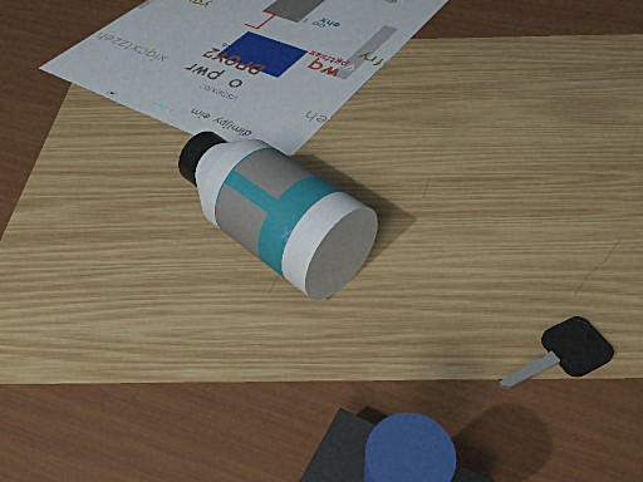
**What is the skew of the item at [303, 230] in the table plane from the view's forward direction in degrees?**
45

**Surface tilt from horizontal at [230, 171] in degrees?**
27

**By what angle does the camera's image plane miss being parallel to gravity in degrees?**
49

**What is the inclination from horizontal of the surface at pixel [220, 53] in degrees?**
0

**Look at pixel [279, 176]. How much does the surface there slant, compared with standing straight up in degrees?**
90

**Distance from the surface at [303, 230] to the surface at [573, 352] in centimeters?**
13.3

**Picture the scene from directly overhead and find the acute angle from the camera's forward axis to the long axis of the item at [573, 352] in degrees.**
65

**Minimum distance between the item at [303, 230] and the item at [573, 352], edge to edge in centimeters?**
8.7

